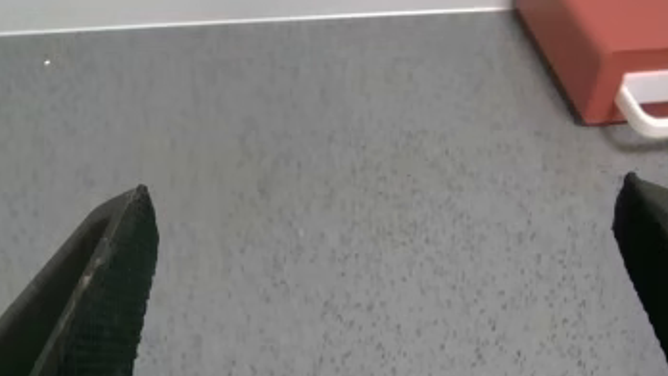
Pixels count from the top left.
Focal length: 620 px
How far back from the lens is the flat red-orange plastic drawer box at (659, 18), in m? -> 0.548 m
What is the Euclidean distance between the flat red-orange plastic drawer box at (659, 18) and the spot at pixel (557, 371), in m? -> 0.341 m
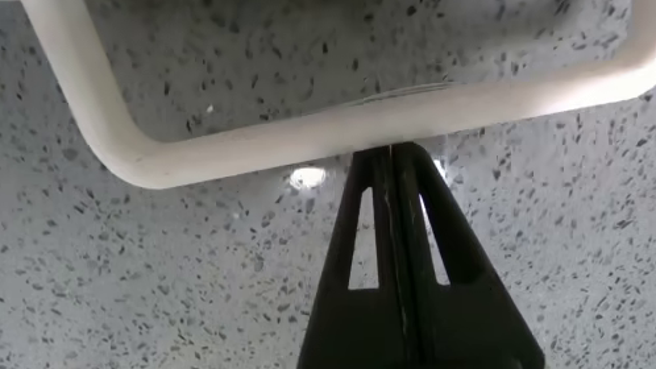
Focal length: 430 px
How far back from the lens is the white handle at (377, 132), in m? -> 0.102 m
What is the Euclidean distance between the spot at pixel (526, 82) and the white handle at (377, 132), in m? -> 0.038 m
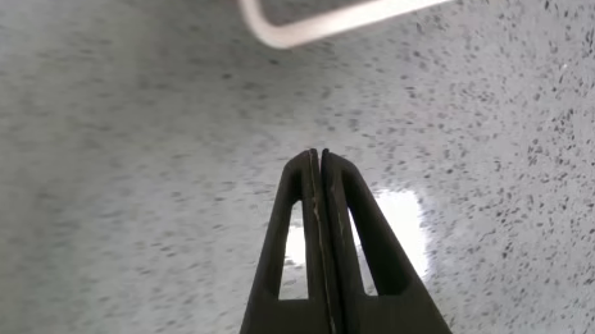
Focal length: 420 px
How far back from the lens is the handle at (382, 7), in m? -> 0.192 m
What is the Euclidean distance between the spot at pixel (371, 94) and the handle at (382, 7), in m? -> 0.058 m
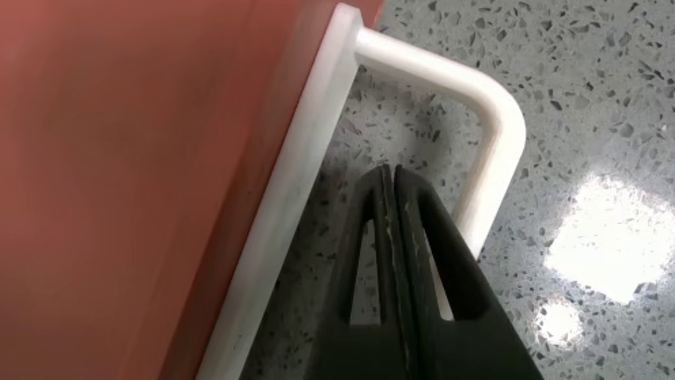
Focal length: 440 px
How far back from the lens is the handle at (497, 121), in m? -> 0.105 m
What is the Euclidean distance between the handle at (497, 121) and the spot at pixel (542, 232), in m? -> 0.060 m
